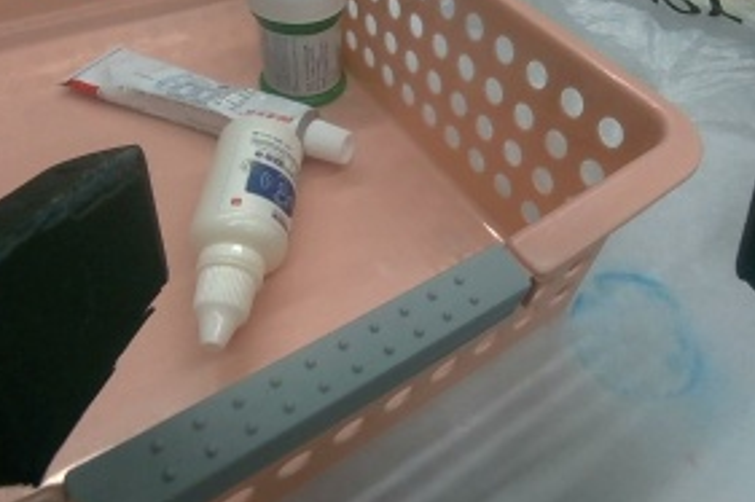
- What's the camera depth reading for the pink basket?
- 19.1 centimeters.
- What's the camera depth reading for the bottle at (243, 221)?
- 17.9 centimeters.
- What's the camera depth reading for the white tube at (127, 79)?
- 24.3 centimeters.
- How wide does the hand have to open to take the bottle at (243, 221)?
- 2.8 centimeters.
